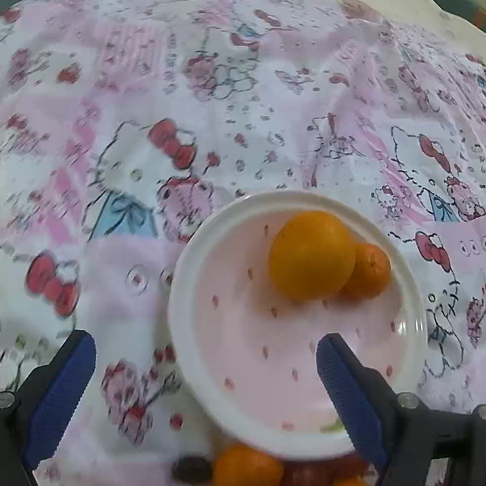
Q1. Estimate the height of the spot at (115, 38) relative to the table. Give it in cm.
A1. 0.0 cm

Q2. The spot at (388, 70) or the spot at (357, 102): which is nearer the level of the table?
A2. The spot at (357, 102)

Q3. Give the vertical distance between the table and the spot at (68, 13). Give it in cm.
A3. 3.4 cm

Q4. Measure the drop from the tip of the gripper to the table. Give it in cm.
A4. 6.8 cm

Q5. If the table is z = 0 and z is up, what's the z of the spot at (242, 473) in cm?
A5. 2.6 cm

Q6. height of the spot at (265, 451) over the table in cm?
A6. 2.4 cm

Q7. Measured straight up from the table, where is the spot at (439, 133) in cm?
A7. 2.2 cm

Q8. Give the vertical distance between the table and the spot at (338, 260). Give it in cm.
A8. 3.4 cm

